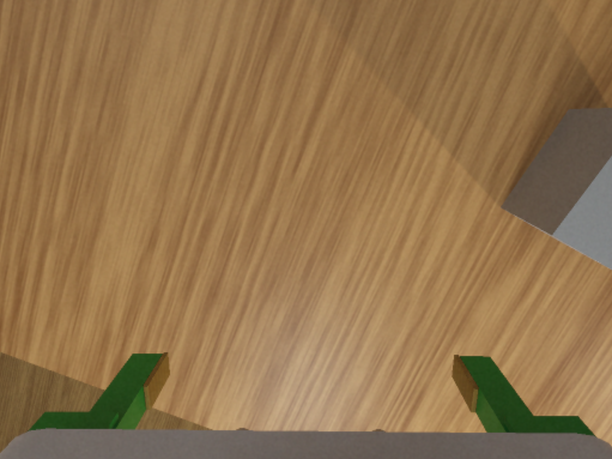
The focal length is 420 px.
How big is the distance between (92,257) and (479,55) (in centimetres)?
30.3

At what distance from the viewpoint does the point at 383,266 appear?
0.303 meters

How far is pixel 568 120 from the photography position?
26.2cm

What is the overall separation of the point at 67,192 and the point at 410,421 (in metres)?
0.315

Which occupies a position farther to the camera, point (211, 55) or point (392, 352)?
point (392, 352)

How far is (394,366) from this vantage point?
0.323 m

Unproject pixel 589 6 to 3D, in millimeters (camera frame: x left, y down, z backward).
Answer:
(-171, -134, -252)

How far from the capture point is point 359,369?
0.326 metres

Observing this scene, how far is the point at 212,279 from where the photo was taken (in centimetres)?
31.3

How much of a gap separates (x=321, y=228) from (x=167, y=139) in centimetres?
12.3

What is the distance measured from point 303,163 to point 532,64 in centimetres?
15.7

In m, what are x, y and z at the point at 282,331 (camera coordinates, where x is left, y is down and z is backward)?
(0.019, 0.079, -0.321)

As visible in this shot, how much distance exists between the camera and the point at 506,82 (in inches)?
10.47

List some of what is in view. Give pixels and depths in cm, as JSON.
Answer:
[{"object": "block", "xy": [607, 183], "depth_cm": 21.1}]

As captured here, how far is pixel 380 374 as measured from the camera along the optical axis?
326 millimetres

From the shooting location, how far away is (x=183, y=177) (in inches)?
11.59

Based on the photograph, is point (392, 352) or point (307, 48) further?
point (392, 352)
